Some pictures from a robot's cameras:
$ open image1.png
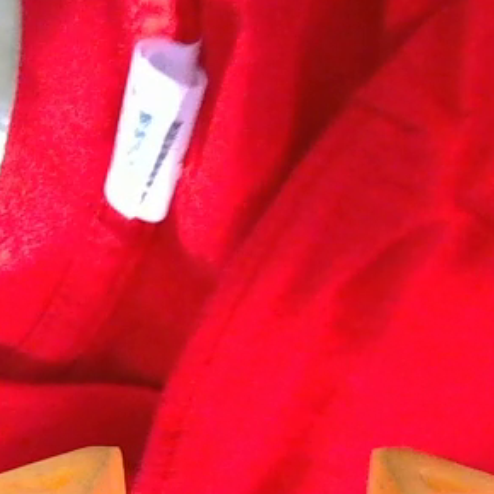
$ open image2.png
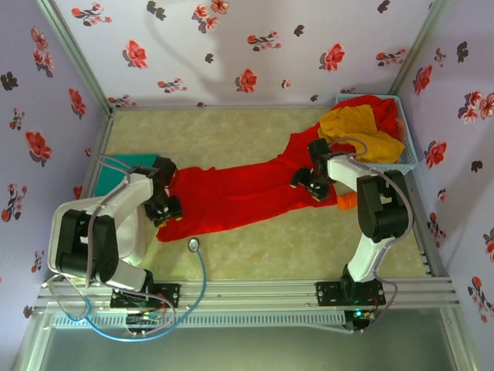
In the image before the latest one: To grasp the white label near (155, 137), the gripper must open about 1.2 cm.
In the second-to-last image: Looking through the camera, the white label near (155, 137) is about 11.3 cm away.
